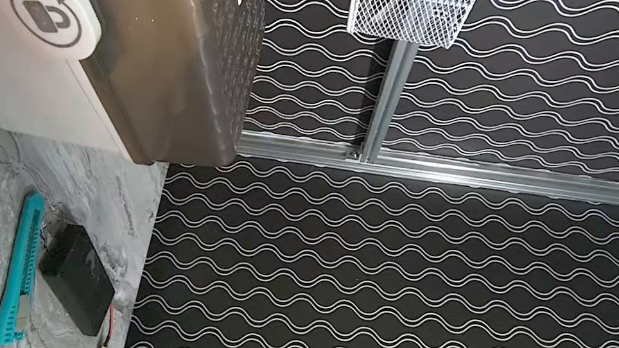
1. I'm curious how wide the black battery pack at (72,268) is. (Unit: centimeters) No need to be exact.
7
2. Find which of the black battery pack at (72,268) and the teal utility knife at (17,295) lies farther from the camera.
black battery pack
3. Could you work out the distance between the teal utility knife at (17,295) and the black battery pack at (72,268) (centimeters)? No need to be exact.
7
